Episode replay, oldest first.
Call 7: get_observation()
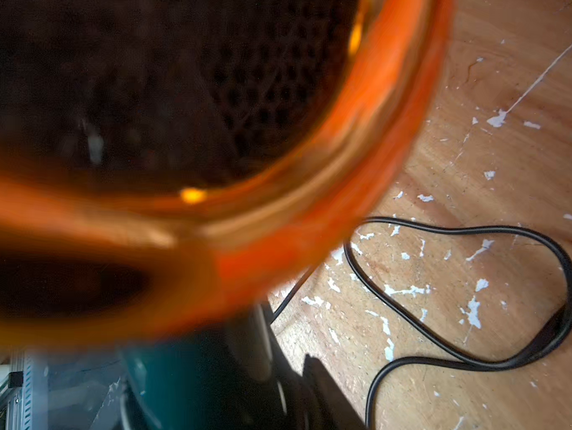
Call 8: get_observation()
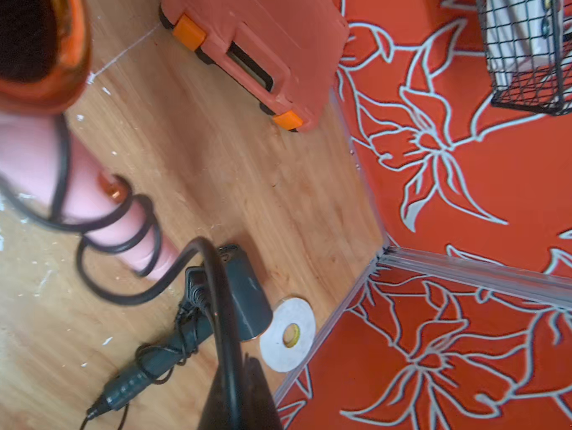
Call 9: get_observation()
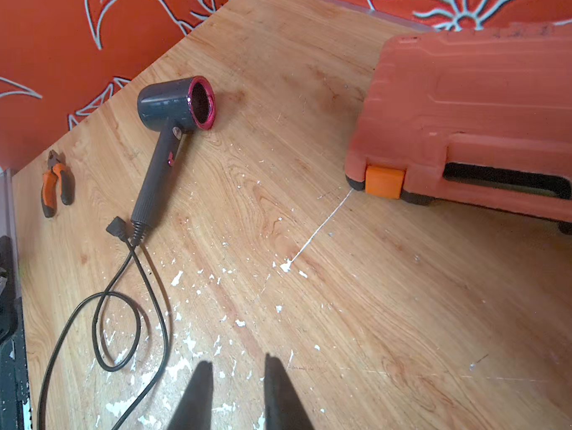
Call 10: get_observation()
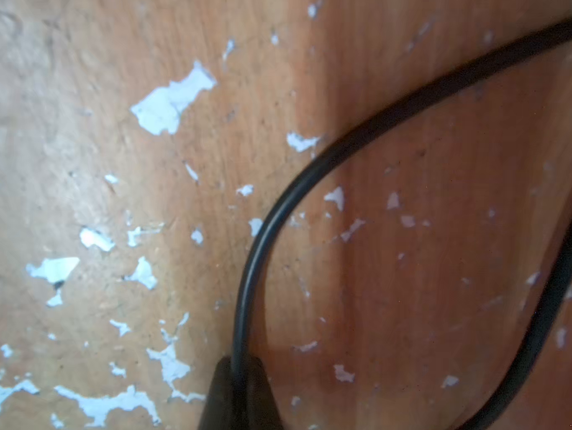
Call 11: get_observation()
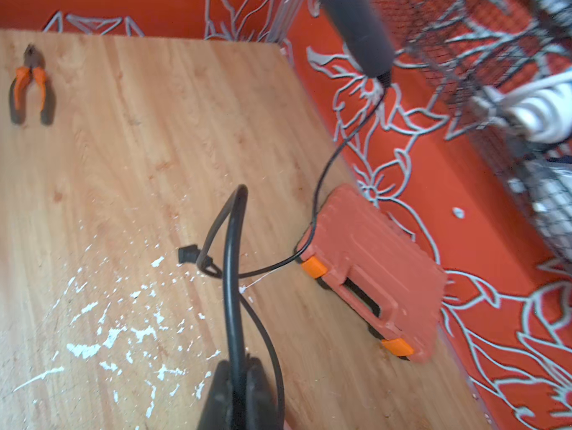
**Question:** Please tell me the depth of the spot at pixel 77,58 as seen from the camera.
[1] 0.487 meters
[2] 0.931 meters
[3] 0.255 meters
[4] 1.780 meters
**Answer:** 1

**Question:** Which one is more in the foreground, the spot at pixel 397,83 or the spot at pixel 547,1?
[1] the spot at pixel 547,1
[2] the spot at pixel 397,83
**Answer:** 1

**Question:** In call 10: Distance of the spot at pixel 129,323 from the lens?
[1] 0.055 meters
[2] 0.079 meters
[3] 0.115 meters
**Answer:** 2

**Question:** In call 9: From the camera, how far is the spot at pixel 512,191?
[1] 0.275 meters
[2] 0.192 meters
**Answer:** 1

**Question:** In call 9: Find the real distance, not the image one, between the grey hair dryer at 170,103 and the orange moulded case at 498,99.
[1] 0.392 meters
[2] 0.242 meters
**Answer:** 1

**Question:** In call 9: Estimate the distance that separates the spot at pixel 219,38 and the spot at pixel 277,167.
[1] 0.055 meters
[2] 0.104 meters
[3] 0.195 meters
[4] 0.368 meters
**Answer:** 4

